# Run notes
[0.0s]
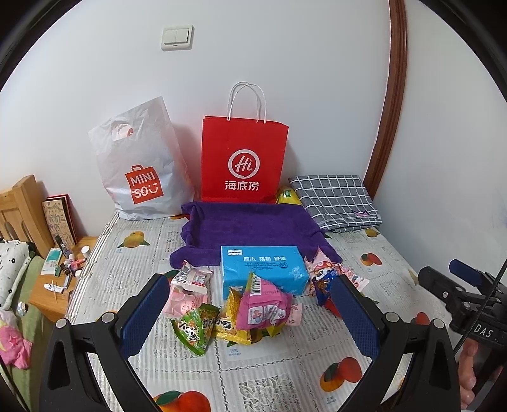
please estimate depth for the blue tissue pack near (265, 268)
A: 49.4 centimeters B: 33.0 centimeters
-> B
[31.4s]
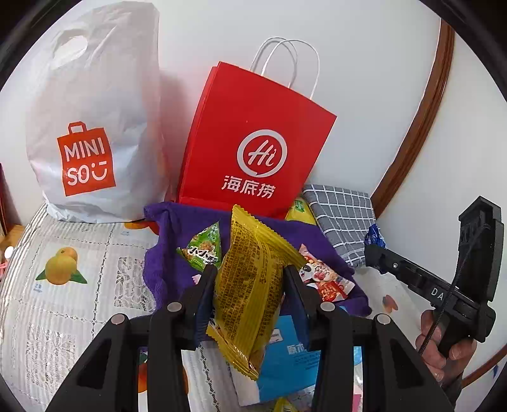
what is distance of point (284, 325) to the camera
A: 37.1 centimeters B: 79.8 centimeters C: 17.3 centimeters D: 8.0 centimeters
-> C
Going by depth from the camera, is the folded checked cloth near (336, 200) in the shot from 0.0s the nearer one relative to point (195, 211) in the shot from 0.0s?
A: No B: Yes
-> A
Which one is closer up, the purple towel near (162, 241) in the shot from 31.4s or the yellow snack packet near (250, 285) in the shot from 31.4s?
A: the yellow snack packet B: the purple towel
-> A
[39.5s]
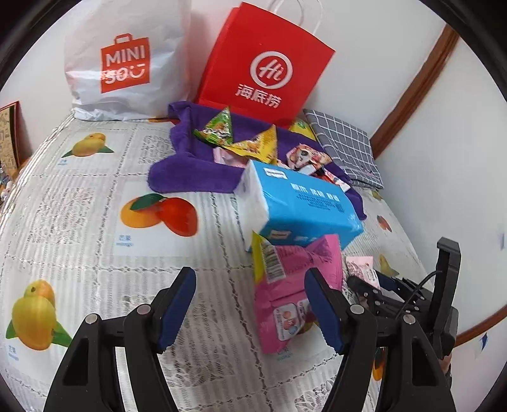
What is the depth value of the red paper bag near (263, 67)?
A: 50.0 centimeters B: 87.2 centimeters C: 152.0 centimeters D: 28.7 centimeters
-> D
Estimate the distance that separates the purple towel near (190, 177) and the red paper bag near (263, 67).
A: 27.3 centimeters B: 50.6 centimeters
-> A
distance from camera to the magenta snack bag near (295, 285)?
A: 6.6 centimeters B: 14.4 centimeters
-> B
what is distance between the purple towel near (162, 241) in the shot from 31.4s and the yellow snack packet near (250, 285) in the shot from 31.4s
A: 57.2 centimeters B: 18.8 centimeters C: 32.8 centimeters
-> B
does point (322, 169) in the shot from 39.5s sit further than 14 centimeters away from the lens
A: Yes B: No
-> A
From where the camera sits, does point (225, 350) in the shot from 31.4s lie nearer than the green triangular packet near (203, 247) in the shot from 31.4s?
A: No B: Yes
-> B
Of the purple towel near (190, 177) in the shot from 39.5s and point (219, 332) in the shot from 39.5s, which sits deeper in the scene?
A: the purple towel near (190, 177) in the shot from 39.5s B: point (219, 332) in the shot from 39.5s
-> A
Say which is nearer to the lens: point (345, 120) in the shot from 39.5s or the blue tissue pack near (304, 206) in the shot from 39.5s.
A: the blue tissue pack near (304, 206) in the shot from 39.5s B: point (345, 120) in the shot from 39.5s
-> A
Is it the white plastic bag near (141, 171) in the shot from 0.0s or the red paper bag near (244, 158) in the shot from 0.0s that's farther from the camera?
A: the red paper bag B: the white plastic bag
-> A
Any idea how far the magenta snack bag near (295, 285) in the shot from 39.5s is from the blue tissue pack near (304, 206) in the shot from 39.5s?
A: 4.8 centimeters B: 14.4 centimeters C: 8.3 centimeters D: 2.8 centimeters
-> C
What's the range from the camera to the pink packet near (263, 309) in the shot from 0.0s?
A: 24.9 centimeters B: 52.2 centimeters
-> A
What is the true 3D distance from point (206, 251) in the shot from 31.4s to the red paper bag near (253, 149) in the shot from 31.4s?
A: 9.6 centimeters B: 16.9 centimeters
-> B
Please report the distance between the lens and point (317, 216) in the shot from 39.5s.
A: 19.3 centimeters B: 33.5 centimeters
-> A
